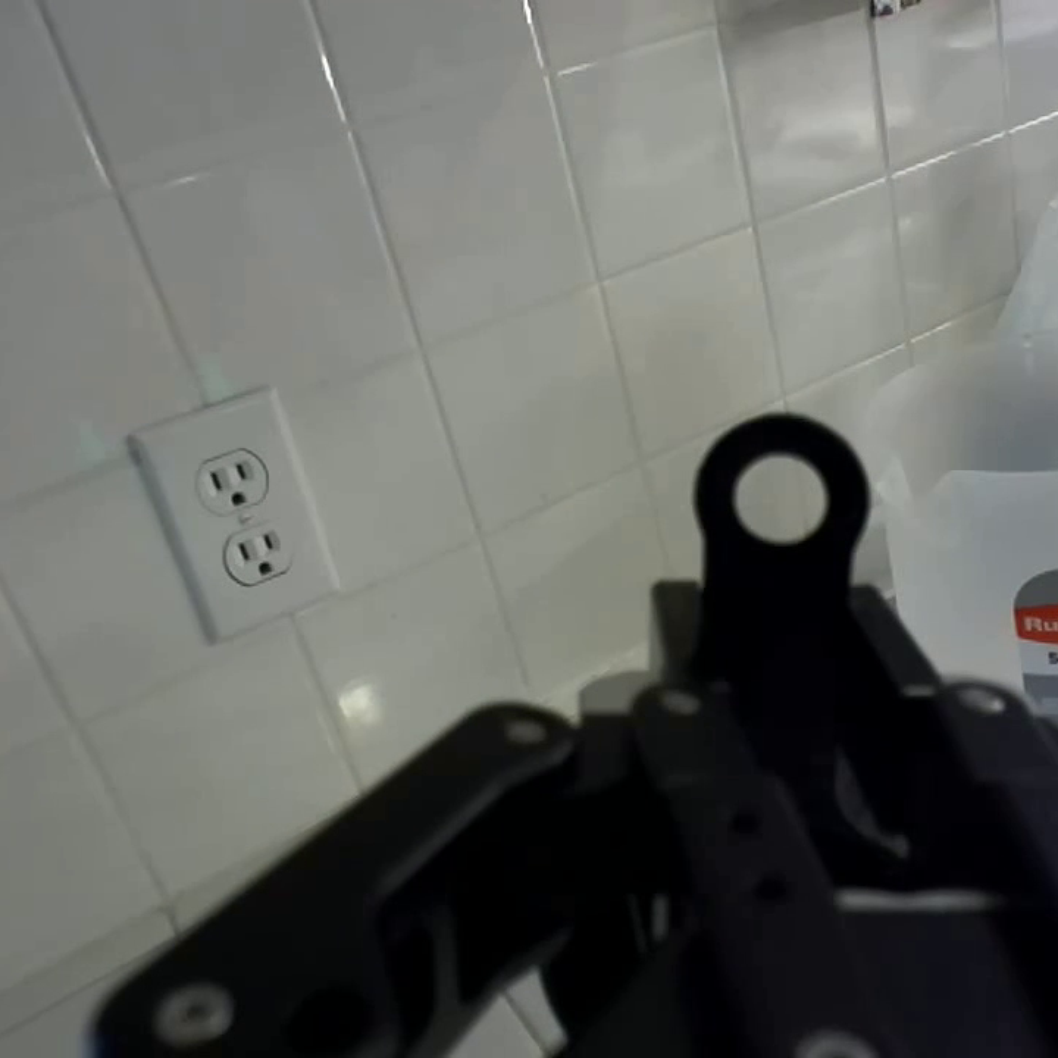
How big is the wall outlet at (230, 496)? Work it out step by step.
Physical span ~ 11.1 cm
Endpoints: (200, 411), (274, 616)
Span in the image = sqrt((274 - 200)**2 + (616 - 411)**2) = 218 px
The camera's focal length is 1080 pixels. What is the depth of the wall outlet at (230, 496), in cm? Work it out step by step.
Depth = focal length * physical span / span in the image = 1080 * 11.1 / 218 = 55.0 cm
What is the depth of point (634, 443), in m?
0.642
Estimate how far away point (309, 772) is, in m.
0.588
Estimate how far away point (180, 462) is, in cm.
50.7
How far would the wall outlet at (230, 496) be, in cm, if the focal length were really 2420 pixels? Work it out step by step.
Depth = focal length * physical span / span in the image = 2420 * 11.1 / 218 = 123.2 cm
